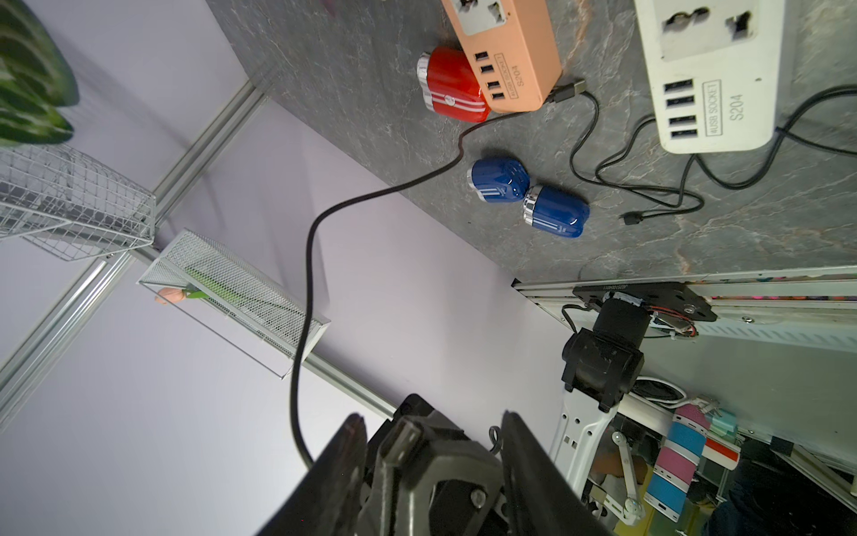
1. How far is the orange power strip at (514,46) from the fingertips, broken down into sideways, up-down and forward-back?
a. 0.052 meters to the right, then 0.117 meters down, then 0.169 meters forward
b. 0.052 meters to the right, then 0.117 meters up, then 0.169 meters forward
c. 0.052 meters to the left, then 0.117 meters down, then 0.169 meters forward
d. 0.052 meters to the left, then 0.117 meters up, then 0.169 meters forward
b
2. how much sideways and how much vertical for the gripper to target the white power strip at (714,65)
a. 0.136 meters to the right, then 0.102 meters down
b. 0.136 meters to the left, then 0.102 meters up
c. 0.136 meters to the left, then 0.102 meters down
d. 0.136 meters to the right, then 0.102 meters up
d
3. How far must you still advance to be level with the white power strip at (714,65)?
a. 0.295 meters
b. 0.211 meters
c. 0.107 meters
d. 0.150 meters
c
